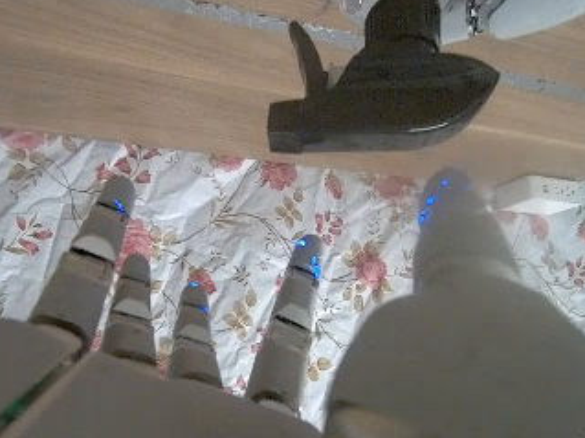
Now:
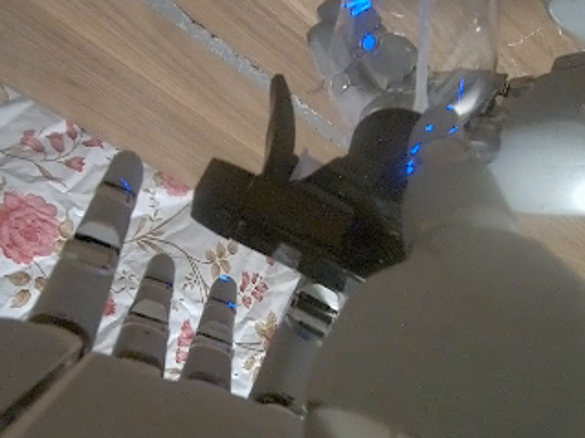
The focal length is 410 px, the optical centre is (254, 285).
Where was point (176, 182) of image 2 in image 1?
[230, 158]
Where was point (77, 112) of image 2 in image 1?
[131, 133]
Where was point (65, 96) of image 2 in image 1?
[118, 123]
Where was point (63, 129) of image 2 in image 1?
[124, 153]
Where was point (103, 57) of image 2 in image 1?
[136, 73]
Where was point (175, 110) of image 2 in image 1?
[208, 91]
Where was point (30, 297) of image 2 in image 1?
hidden
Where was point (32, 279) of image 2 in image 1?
hidden
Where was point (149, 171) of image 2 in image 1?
[204, 158]
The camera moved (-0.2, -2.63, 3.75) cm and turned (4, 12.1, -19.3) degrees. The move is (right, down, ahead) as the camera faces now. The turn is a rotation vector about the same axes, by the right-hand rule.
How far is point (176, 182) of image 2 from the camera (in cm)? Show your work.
Match in image 1: (230, 158)
Lens distortion: small, but non-square pixels can throw off triangulation
Estimated depth ≈ 59.7 cm
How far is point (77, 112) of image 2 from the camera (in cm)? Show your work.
Match in image 1: (131, 133)
Lens distortion: small, but non-square pixels can throw off triangulation
Estimated depth ≈ 49.6 cm
